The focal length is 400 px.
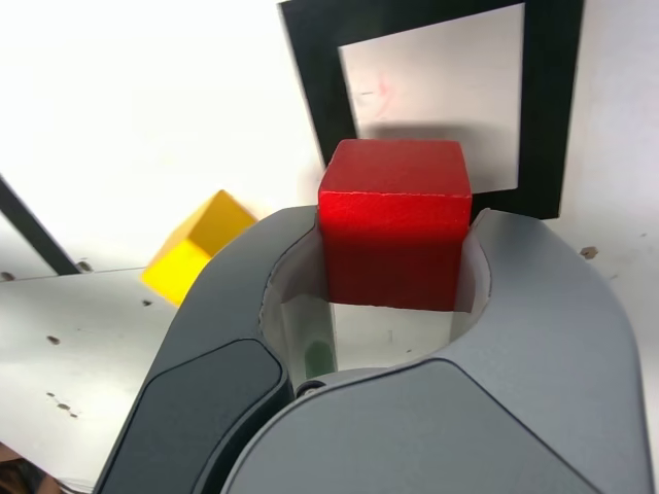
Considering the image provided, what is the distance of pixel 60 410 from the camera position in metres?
0.387

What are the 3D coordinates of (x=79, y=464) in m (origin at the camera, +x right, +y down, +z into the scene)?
(-0.299, 0.263, 0.482)

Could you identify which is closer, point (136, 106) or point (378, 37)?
point (378, 37)

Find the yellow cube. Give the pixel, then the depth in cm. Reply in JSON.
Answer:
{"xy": [194, 252], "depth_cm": 16.4}

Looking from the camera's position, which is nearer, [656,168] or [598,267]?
[656,168]

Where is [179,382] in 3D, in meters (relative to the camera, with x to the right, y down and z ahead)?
(-0.025, 0.023, 0.069)

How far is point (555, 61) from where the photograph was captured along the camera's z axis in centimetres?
13.8

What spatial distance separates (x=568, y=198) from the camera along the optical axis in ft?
0.556

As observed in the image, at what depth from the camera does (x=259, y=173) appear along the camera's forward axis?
184 mm

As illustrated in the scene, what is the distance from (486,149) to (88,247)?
0.219 metres

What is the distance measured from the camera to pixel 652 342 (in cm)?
21.4

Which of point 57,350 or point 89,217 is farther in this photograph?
point 57,350

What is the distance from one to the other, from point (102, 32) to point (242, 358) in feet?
0.493

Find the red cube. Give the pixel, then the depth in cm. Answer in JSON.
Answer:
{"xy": [395, 218], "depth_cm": 10.4}

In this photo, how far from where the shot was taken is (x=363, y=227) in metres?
0.107

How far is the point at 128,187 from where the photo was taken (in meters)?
0.200

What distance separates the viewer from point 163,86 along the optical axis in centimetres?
16.4

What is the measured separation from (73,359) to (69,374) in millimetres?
27

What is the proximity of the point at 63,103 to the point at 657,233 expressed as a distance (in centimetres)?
26.7
